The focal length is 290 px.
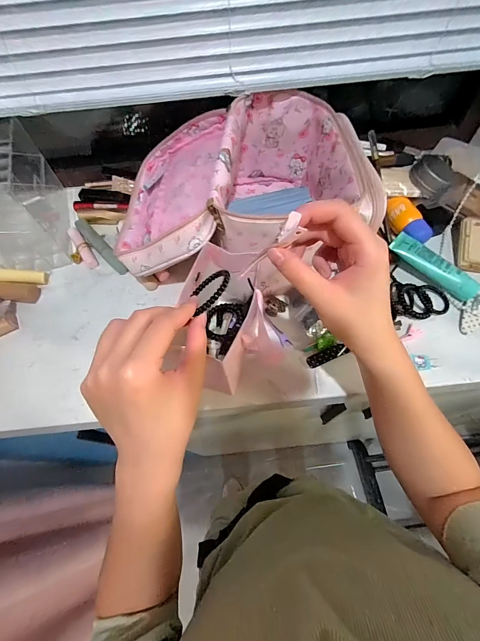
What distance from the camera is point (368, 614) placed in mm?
199

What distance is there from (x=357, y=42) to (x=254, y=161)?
191mm

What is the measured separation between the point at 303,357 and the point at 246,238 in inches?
6.35

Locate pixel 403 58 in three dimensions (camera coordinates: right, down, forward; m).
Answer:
(0.214, -0.341, 0.379)

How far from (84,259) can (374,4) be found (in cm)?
49.7

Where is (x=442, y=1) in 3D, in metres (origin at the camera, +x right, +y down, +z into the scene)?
(0.230, -0.362, 0.330)

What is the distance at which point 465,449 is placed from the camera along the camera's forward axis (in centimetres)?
28.6

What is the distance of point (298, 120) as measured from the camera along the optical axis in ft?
1.350

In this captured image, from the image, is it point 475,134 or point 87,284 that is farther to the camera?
point 475,134

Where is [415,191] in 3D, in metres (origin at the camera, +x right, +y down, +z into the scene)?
(0.254, -0.187, 0.421)

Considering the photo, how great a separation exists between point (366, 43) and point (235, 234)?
1.082ft

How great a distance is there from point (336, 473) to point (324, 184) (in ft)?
4.022

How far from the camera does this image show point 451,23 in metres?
0.344

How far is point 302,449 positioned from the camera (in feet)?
4.285

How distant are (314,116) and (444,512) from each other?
0.480m

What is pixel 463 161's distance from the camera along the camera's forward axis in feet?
1.568

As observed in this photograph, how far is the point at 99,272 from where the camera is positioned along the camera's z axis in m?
0.438

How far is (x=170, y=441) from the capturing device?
19.9cm

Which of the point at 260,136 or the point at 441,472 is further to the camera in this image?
the point at 260,136

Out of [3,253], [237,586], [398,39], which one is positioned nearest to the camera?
[237,586]

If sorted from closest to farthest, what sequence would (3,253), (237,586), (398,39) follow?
(237,586)
(398,39)
(3,253)

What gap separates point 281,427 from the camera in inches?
52.66

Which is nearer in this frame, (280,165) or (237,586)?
(237,586)
